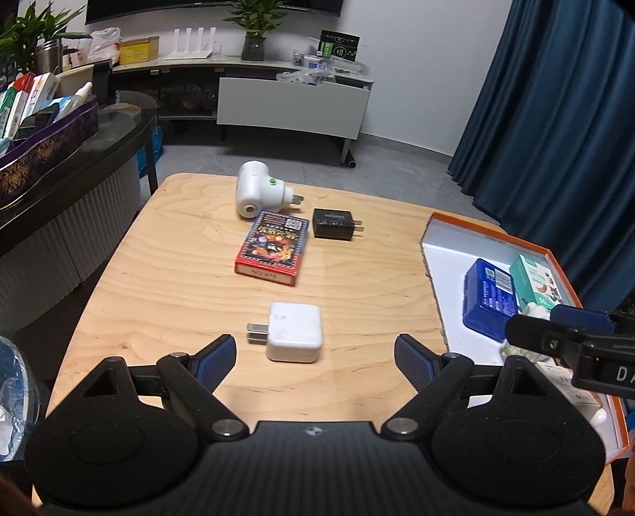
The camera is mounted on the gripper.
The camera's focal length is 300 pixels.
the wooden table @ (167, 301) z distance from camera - 0.24 meters
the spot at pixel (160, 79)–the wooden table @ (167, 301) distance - 1.30 meters
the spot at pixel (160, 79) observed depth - 0.99 meters
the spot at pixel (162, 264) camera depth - 0.27 meters
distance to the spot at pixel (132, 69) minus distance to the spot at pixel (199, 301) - 0.65 meters
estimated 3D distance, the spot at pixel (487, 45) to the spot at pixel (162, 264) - 1.94 meters
